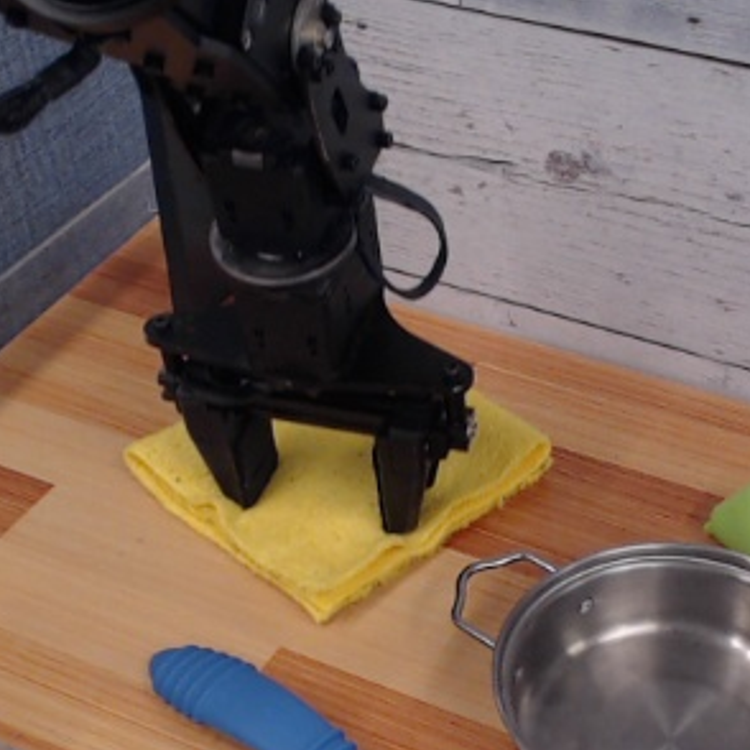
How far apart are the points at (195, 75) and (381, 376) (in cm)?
12.0
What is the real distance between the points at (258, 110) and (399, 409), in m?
0.099
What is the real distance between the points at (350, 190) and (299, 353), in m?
0.057
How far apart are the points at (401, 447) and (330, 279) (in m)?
0.059
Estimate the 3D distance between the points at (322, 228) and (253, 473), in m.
0.120
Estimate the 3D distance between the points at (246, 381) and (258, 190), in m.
0.089
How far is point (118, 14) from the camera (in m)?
0.304
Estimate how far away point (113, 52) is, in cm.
34.9
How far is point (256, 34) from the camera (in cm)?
34.4
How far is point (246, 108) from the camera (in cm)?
40.9
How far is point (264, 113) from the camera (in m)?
0.407
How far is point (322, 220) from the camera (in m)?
0.418
